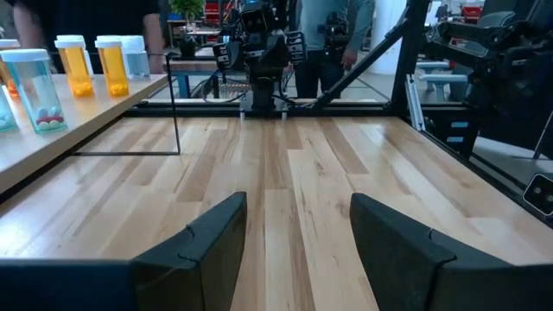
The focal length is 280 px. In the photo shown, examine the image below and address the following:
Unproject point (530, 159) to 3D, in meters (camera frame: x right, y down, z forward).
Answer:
(2.260, 0.014, 2.484)

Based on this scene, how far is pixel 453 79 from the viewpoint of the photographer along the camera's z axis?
1.595 m

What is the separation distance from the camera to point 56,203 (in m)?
0.383

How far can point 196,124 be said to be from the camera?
2.203ft

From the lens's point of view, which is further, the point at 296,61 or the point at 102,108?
the point at 296,61

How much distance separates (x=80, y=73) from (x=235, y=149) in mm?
280

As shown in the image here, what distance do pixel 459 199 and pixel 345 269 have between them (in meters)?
0.231

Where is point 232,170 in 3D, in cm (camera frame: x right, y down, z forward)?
(-7.8, 2.2, 47.4)

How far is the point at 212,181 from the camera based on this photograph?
44.1 centimetres

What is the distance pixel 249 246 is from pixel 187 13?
192.9cm

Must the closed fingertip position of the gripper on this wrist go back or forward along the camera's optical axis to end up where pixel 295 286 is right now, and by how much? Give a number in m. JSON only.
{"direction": "forward", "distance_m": 0.158}

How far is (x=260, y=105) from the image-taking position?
2.384ft

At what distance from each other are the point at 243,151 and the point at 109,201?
0.788 feet

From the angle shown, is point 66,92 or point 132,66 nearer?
point 66,92

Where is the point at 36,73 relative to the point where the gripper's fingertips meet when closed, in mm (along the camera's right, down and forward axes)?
(-192, -82, 98)

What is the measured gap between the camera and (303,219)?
14.11 inches

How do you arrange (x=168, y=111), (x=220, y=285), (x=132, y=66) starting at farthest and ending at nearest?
1. (x=168, y=111)
2. (x=132, y=66)
3. (x=220, y=285)

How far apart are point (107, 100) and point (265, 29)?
0.352 metres

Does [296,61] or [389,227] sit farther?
[296,61]

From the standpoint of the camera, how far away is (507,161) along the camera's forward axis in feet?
7.973

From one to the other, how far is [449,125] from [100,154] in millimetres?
840

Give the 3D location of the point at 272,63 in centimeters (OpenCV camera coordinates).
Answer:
(-1.2, -19.7, 58.4)

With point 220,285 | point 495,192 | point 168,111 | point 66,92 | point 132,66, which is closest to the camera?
point 220,285

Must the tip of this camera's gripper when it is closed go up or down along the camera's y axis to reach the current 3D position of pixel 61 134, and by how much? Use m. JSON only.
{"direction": "up", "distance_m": 0.038}

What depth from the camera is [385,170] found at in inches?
18.89

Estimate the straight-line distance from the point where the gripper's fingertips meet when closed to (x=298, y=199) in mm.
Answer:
293

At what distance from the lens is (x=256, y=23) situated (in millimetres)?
555
